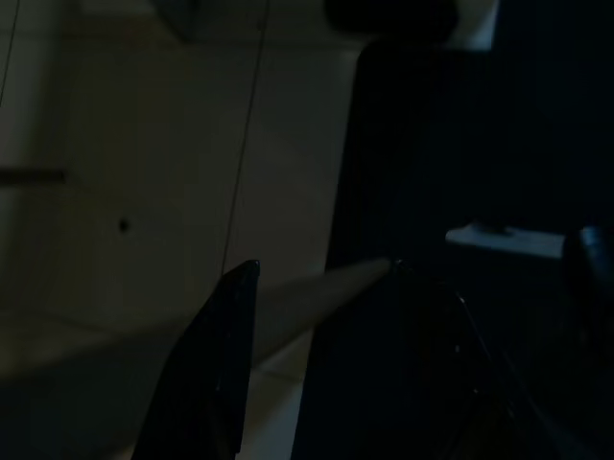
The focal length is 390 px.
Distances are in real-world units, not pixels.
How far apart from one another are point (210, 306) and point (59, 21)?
0.990 meters

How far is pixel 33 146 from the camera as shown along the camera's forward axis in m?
0.802

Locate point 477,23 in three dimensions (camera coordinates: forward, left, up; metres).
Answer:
(0.577, -0.246, 0.308)

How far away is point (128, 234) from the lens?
2.472 ft

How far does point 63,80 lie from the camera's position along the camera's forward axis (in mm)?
796

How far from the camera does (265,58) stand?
705 millimetres

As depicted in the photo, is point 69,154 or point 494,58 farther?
point 69,154

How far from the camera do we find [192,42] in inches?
29.93

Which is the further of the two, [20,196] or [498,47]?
[20,196]

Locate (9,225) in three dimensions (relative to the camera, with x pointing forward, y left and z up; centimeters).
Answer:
(82.0, 64.1, 1.0)

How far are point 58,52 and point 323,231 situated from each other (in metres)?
0.687

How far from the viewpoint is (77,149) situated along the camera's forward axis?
779mm

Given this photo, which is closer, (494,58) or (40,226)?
(494,58)

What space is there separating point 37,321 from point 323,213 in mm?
635

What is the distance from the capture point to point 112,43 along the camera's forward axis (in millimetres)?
779

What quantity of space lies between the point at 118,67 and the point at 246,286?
0.846 metres

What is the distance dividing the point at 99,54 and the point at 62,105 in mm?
130

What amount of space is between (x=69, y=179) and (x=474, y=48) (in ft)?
2.568

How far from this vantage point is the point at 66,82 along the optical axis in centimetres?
79.4

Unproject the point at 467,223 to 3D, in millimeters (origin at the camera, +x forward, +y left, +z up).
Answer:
(550, -220, 9)

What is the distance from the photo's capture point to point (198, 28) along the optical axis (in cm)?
75.8
